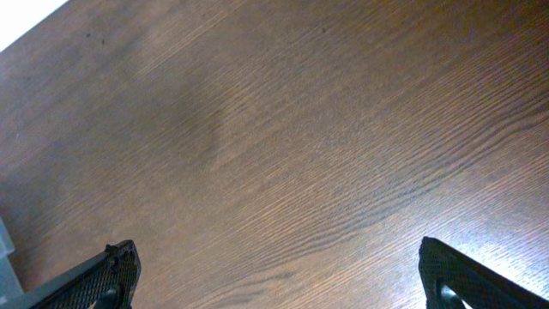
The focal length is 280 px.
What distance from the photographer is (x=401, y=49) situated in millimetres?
281

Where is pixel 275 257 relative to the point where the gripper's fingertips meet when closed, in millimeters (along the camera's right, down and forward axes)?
(4, 71, 187)

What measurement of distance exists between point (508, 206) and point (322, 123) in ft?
0.610

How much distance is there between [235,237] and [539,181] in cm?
29.0

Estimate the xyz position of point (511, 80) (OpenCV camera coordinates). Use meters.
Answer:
(0.228, -0.069, 0.262)

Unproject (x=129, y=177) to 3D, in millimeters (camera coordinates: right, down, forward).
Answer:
(-162, 27, 316)

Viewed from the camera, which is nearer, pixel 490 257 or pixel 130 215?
pixel 490 257

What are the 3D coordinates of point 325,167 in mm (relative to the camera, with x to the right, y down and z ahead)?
(54, 15, 282)

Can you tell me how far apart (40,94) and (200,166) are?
0.766ft

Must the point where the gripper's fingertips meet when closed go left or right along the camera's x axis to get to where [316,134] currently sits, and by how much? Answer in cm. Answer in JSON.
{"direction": "right", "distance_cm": 4.6}

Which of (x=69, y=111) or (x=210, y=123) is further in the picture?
(x=69, y=111)

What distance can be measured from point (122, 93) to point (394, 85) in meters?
0.304

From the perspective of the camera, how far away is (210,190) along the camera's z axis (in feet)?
0.982

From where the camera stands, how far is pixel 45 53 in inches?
13.81

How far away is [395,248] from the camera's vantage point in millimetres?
265

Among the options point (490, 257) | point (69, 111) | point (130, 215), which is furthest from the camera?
point (69, 111)

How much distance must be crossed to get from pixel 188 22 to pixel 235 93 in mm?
105

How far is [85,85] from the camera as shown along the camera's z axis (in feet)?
1.105

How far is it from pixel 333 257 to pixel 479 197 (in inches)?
5.79

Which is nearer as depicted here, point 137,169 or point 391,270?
point 391,270

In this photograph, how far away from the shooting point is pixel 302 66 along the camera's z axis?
0.296 m

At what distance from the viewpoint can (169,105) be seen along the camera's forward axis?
0.316 meters

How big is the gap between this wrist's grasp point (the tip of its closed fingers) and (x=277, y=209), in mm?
193

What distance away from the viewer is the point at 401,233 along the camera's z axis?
265 mm

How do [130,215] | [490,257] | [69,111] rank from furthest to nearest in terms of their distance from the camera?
[69,111]
[130,215]
[490,257]

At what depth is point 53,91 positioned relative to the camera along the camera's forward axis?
343 millimetres

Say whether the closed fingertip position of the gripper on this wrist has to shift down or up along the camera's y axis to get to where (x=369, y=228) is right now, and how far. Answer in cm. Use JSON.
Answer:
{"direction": "down", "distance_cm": 3.9}
